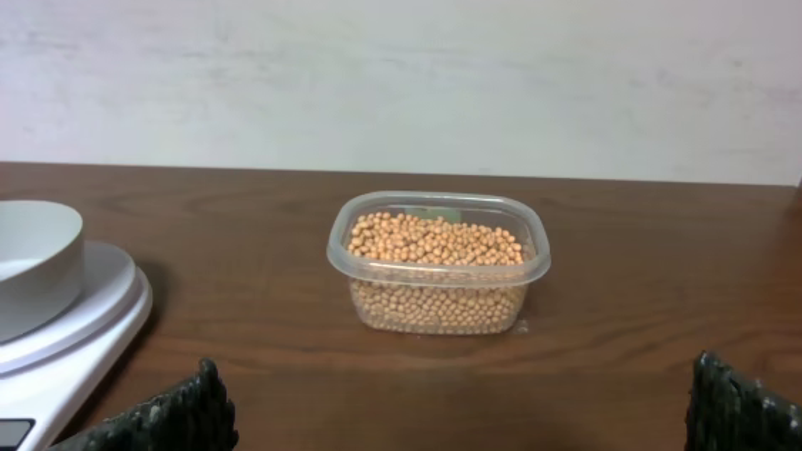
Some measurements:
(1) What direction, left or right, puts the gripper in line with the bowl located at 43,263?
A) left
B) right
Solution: A)
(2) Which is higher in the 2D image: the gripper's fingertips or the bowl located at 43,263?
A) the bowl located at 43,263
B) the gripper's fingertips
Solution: A)
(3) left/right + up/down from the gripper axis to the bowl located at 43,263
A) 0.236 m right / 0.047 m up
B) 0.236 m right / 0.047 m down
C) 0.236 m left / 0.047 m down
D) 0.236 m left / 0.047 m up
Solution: C)
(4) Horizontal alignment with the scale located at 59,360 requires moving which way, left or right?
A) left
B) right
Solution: A)
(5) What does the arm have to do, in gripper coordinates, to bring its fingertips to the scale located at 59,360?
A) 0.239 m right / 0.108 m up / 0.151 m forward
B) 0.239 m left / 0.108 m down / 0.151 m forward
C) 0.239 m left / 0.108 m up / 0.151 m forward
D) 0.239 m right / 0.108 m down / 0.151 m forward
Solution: B)
